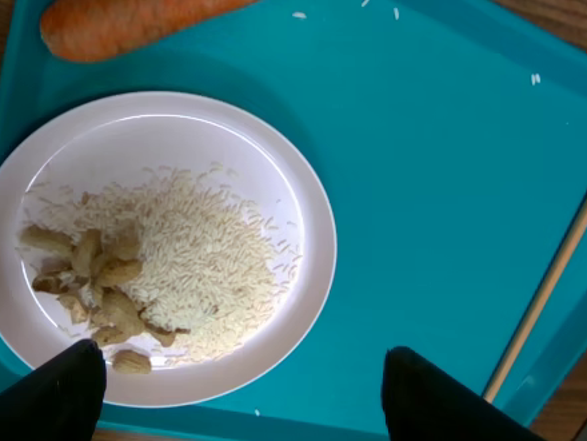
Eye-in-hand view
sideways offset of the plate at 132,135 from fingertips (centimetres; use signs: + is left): 5.4
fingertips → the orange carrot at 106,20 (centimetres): 14.3
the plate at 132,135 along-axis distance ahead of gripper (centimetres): 13.6
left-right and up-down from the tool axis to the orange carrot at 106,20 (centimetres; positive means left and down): (5.5, -6.4)
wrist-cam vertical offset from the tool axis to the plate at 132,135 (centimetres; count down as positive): -1.1
